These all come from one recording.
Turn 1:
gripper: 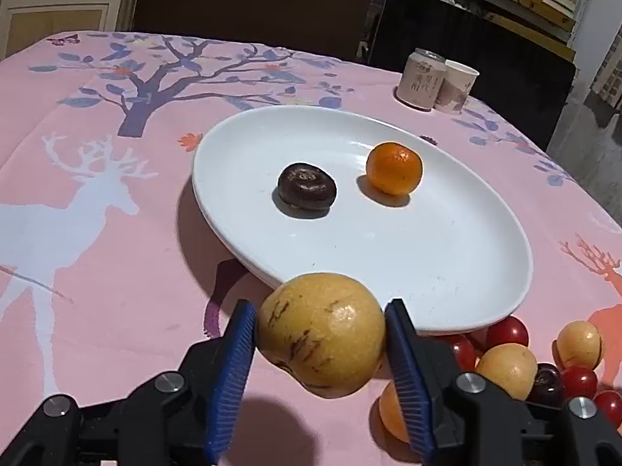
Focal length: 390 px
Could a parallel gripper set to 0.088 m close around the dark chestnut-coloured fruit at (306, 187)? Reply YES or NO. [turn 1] YES
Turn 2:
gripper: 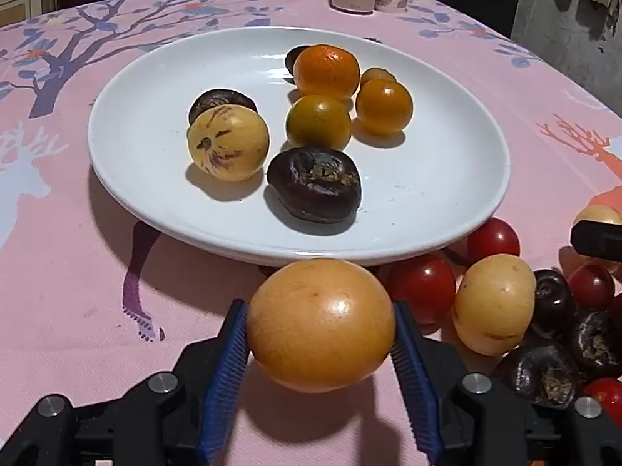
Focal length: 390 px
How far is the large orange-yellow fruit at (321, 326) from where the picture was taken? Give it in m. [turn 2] 0.100 m
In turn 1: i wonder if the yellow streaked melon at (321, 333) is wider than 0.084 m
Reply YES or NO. NO
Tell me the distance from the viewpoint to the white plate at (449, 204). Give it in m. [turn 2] 0.203 m
